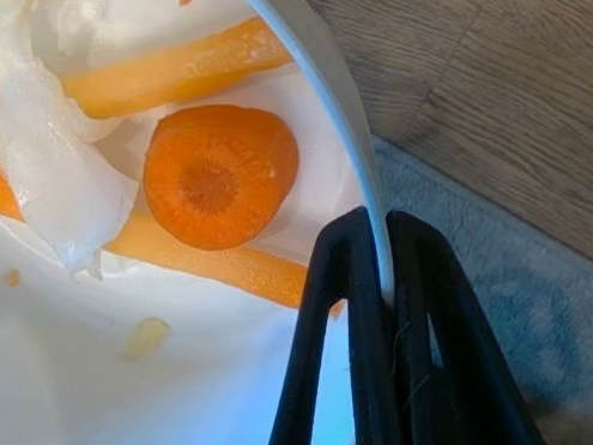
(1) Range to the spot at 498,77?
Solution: Depth: 67.0 centimetres.
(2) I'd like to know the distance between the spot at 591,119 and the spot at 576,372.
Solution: Around 26.2 centimetres.
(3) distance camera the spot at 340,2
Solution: I'd say 67.4 centimetres.
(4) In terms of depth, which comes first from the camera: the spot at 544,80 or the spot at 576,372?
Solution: The spot at 544,80 is closer to the camera.
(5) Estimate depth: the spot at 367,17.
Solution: Its depth is about 67.4 centimetres.
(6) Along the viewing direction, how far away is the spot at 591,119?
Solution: Around 66.7 centimetres.
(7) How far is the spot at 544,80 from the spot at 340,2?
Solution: About 18.8 centimetres apart.
